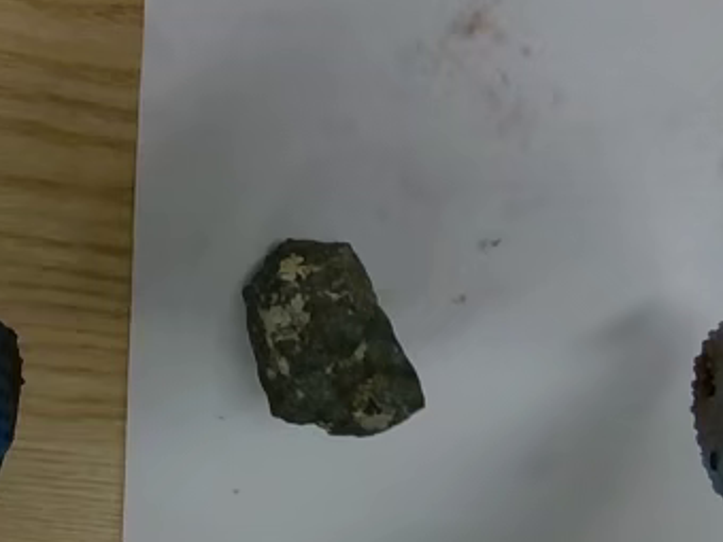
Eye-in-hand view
Which object has the greater depth, the spot at pixel (517,468) or the spot at pixel (13,222)? the spot at pixel (517,468)
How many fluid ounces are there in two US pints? Two US pints equal 32 US fluid ounces.
Depth of the spot at pixel (20,504) from the viewer? 0.137 m
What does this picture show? A dark, rock-like lump sits on a white sheet, with a wooden surface visible along the left side.
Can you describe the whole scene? A dark, angular, stone-like object with pale patches rests on a white sheet dotted with small specks and smudges. Light brown wood with visible grain shows along the left side. Dark, bumpy-edged shapes, likely the gripper's fingers, poke in at the left and right edges.
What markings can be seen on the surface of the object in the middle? Pale, irregular patches
Tell me the distance from the camera to the white paper at (517,105). 0.116 m
camera to the spot at pixel (673,228) distance pls 0.124 m
